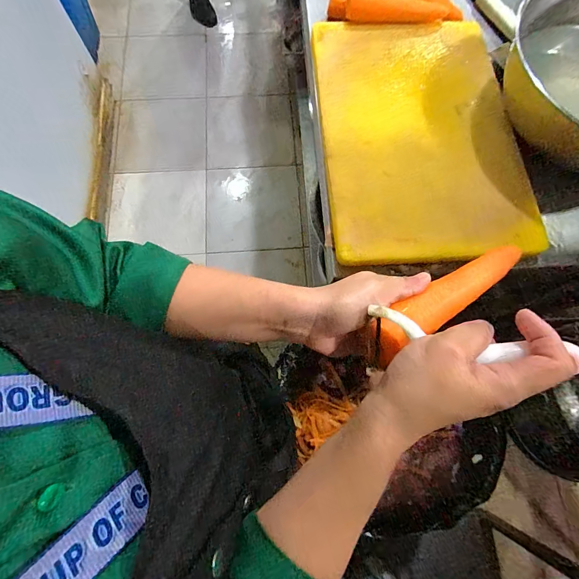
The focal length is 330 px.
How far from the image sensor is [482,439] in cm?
74.1

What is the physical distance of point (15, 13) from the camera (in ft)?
3.194

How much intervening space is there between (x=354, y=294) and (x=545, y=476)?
4.615 feet

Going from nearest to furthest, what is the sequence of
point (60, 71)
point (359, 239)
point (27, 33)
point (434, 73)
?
point (359, 239) < point (434, 73) < point (27, 33) < point (60, 71)

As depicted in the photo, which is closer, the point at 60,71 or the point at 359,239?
the point at 359,239

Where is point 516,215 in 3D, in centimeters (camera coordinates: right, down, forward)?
(34.2, -11.1, 50.4)

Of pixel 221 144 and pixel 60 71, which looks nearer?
pixel 60 71

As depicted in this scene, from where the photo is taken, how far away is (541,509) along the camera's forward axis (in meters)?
1.136

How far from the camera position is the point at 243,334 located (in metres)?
0.301

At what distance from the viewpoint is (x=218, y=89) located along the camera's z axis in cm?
172.2

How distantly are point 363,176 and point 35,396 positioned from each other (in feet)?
1.528

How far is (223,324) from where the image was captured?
29.4 cm

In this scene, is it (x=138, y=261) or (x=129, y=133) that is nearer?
(x=138, y=261)

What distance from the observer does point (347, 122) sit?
528 mm

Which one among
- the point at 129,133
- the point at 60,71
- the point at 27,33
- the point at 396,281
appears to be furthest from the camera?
the point at 129,133

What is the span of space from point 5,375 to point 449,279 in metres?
0.311

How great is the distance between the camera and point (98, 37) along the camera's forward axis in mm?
1714

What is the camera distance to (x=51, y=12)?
110.3 centimetres

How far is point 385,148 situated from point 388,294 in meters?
0.342

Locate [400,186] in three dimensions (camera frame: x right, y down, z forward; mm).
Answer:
(165, -153, 499)

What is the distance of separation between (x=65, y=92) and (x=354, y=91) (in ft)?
4.094

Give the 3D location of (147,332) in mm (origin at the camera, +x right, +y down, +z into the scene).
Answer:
(-117, 36, 276)

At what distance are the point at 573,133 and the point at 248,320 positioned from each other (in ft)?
1.841
